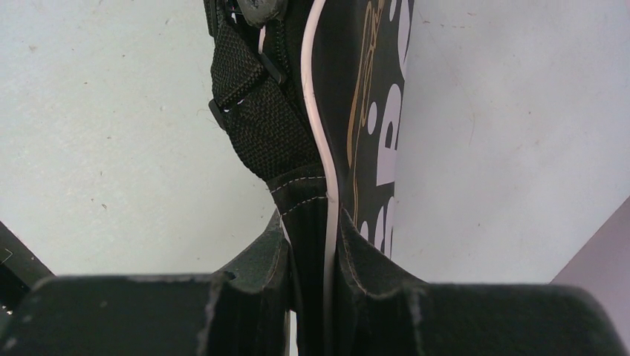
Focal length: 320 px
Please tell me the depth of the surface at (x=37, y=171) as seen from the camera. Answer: approx. 23 centimetres
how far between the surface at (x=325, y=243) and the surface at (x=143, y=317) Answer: approx. 6 centimetres
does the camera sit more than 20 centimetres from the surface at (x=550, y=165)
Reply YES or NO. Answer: YES
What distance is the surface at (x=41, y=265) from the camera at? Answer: approx. 23 centimetres
